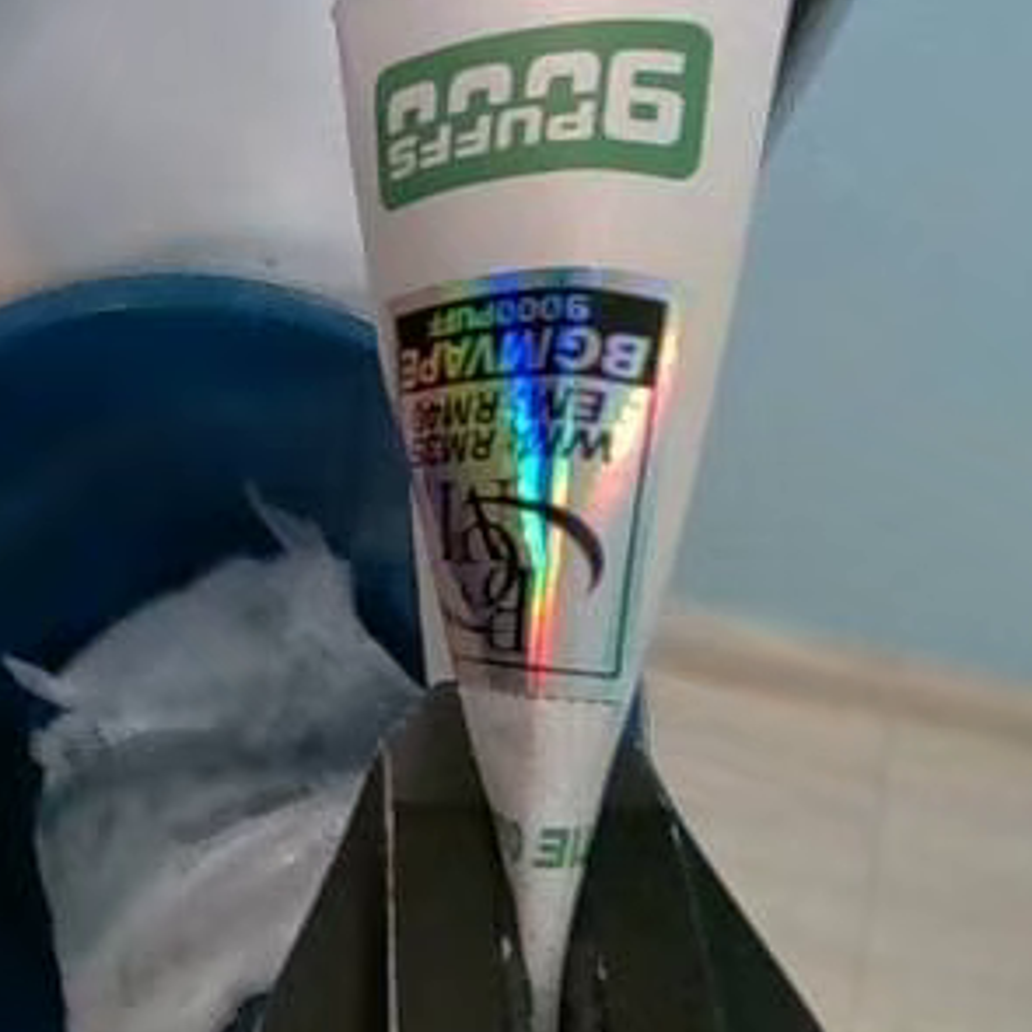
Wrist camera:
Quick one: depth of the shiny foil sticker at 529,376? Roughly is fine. Roughly 7 centimeters.
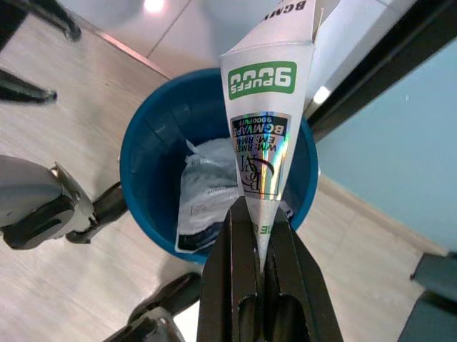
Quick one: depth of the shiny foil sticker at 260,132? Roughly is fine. Roughly 7 centimeters.
